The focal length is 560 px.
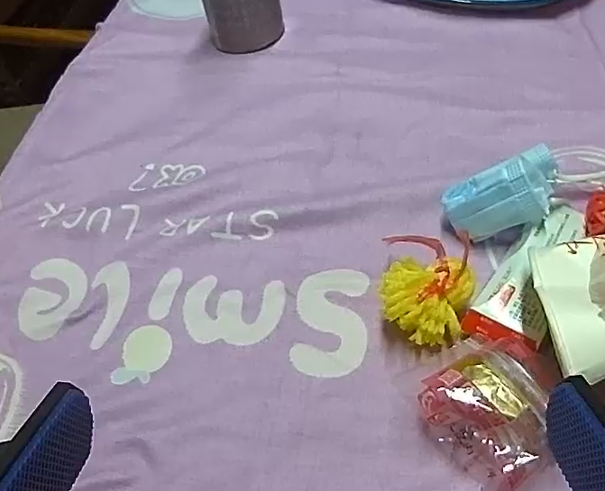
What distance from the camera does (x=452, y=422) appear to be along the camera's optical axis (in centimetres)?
24.2

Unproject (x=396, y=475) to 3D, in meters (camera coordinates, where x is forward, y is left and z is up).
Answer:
(0.257, -0.046, -0.115)

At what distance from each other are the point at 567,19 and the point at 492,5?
8.1cm

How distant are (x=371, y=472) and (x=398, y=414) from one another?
34mm

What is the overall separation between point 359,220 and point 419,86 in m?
0.15

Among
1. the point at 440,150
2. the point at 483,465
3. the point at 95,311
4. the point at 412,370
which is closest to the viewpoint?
the point at 483,465

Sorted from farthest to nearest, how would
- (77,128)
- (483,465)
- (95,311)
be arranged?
(77,128)
(95,311)
(483,465)

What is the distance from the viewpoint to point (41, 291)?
1.147 ft

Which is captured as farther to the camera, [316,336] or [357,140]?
[357,140]

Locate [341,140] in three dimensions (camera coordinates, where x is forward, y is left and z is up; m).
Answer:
(0.398, -0.028, 0.077)

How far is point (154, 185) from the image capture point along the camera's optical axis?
39.6 centimetres

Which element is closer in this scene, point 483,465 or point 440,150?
point 483,465

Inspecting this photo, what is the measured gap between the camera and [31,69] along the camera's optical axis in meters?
1.03

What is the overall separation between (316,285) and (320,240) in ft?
0.11

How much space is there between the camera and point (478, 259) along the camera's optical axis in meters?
0.32

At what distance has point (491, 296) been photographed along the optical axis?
0.941 feet

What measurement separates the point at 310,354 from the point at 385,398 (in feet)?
0.16

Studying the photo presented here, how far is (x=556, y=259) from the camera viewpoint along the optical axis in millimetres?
251

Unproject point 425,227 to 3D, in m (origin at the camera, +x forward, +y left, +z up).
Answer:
(0.341, -0.077, 0.011)

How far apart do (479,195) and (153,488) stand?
24.6 cm

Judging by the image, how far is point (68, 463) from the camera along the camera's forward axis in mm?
97

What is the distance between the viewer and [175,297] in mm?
337

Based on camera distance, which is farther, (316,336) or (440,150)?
(440,150)
